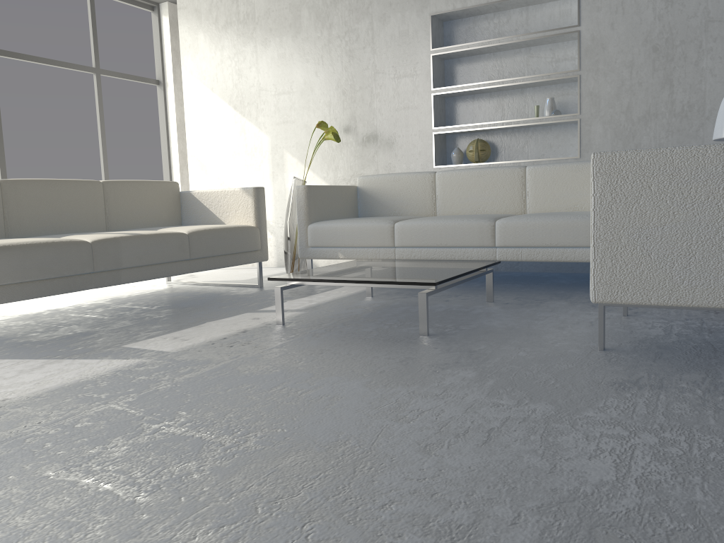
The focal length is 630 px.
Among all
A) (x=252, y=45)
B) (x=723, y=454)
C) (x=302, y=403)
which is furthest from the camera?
(x=252, y=45)

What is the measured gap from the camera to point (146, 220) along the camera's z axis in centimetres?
368

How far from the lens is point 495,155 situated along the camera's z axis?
4.18 meters

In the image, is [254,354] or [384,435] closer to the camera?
[384,435]

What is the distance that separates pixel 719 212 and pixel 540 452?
0.92 meters

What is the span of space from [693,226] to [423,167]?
8.63 feet

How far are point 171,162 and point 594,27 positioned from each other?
4.27 meters

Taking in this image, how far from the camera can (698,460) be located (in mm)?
1110

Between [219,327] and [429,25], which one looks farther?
[429,25]

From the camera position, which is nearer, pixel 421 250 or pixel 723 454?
pixel 723 454

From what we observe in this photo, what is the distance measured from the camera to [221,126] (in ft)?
16.5

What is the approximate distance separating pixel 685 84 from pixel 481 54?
4.23 feet

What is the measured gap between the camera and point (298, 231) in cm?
376

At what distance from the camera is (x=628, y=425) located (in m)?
1.29

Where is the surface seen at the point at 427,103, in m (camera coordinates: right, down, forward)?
(0.43, -1.11, 4.15)

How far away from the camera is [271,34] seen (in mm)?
4682

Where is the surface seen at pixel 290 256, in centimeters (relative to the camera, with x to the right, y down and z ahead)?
(-48, -10, 421)

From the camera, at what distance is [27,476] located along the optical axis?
115cm

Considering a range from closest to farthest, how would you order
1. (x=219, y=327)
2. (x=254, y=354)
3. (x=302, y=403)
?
(x=302, y=403)
(x=254, y=354)
(x=219, y=327)

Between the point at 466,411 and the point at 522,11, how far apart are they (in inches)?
131

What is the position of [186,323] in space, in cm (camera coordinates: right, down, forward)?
(-74, 22, 264)

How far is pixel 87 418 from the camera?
147 cm

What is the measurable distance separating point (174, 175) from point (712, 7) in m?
4.84
